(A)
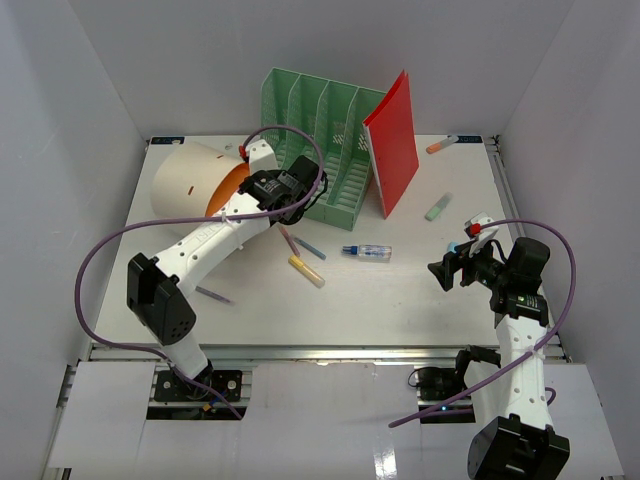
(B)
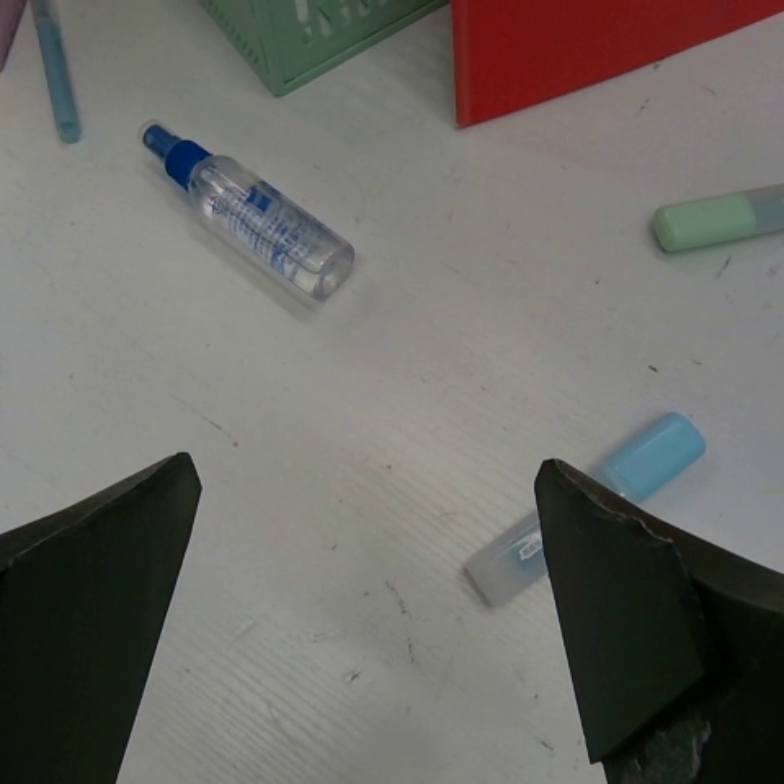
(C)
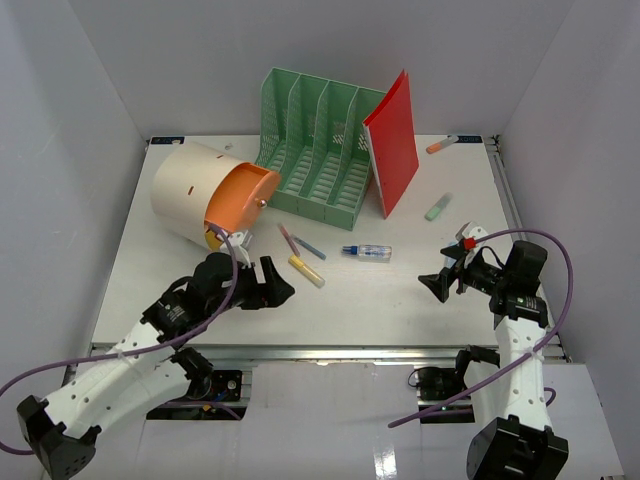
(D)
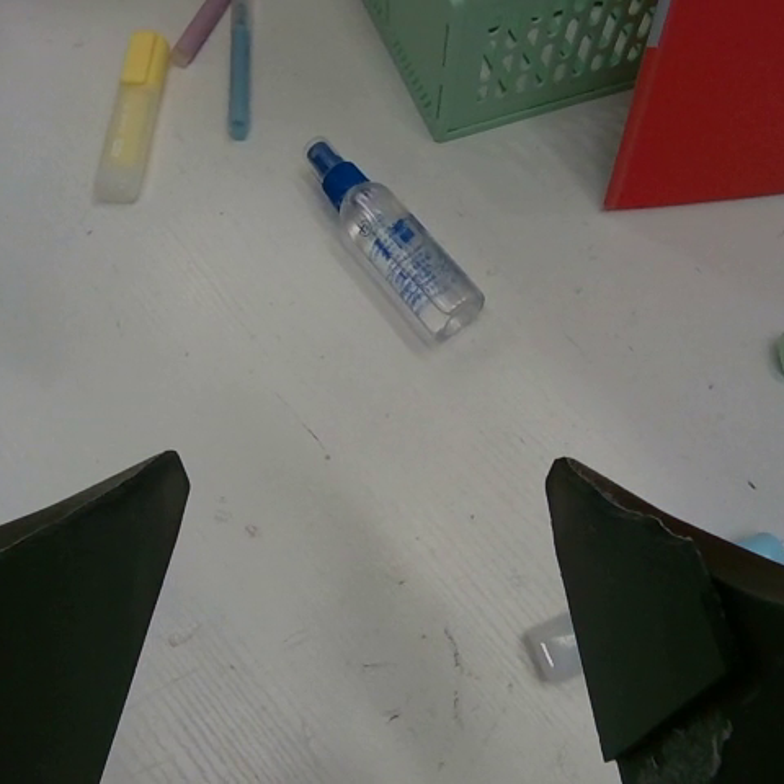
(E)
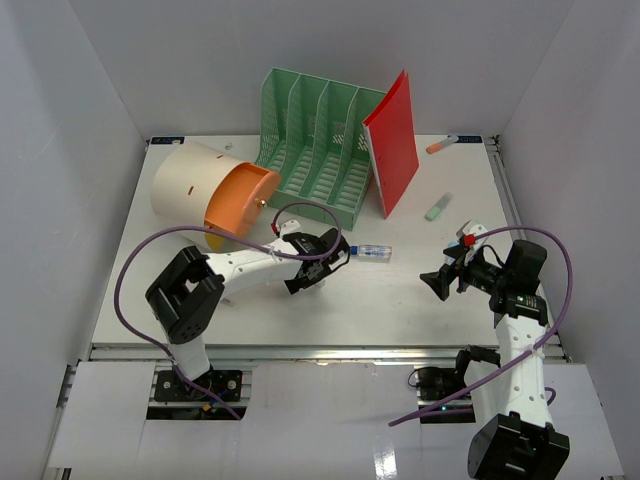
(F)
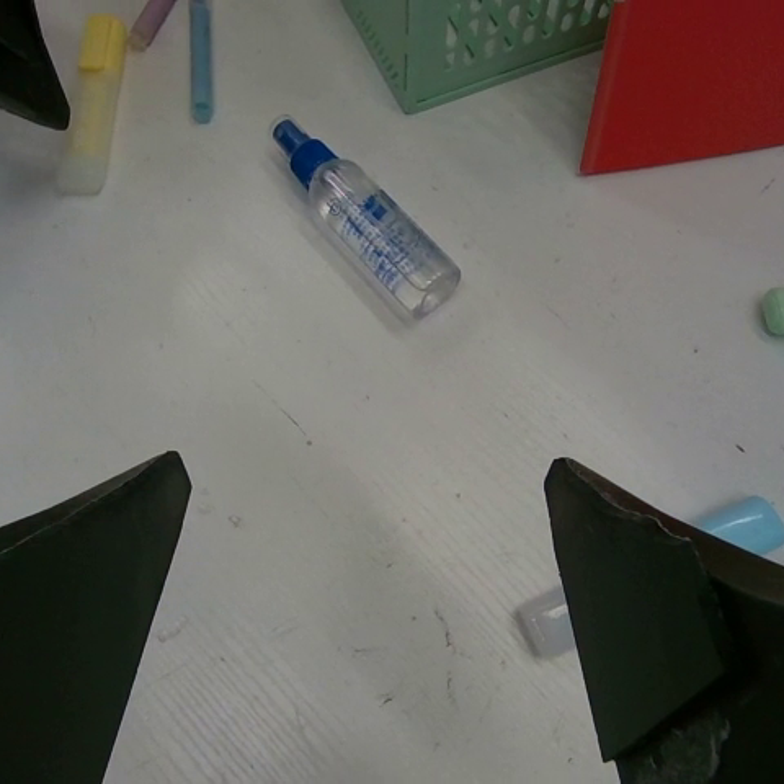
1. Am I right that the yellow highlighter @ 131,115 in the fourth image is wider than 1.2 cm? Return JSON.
{"result": true}
